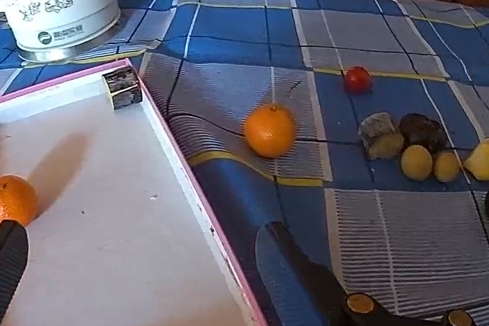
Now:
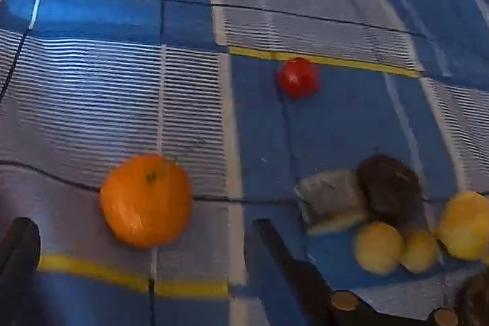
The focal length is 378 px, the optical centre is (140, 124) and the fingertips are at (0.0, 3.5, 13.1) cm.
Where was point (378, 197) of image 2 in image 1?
[413, 134]
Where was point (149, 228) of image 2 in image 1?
[274, 136]
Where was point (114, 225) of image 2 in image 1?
[253, 142]
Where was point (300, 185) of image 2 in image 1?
[361, 126]
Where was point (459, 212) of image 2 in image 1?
[480, 152]
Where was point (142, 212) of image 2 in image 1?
[269, 127]
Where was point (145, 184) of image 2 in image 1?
[270, 112]
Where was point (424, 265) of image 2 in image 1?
[451, 176]
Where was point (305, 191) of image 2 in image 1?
[364, 128]
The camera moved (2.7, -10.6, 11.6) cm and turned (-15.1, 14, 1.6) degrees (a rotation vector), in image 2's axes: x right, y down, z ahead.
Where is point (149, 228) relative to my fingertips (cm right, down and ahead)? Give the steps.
In image 1: (274, 136)
Lens distortion: small
With the camera's turn undone = (274, 136) rotated by (15.1, -14, -1.6) degrees = (177, 34)
Shift in y = 34 − 228 = -194 px
Pixels from centre = 34 − 124 = -90 px
Depth = (focal length × move down − pixels from centre × move ahead) ÷ shift = (378 × (-10.6) − (-90) × 11.6) ÷ (-194) = (-4006.8 − (-1044)) ÷ (-194) = -2962.8 ÷ (-194) = 15.3 cm
Right of the camera = (x − centre x) × depth ÷ focal length = (149 − 140) × 15.3 ÷ 378 = 0.4 cm
Down from the camera = (y − centre y) × depth ÷ focal length = (228 − 124) × 15.3 ÷ 378 = 4.2 cm
From the fingertips = (right, down, depth) − fingertips = (0.4, 4.2, 15.3) − (0.0, 3.5, 13.1) = (0.4, 0.7, 2.2) cm
Between the fingers? no
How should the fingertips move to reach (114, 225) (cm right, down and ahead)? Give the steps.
In image 1: (253, 142)
Lens distortion: small
With the camera's turn undone = (253, 142) rotated by (15.1, -14, -1.6) degrees = (157, 40)
Shift in y = 40 − 225 = -185 px
Pixels from centre = 40 − 124 = -84 px
Depth = (focal length × move down − pixels from centre × move ahead) ÷ shift = (378 × (-10.6) − (-84) × 11.6) ÷ (-185) = (-4006.8 − (-974.4)) ÷ (-185) = -3032.4 ÷ (-185) = 16.4 cm
Right of the camera = (x − centre x) × depth ÷ focal length = (114 − 140) × 16.4 ÷ 378 = -1.1 cm
Down from the camera = (y − centre y) × depth ÷ focal length = (225 − 124) × 16.4 ÷ 378 = 4.4 cm
From the fingertips = (right, down, depth) − fingertips = (-1.1, 4.4, 16.4) − (0.0, 3.5, 13.1) = (-1.1, 0.9, 3.3) cm
Between the fingers? no
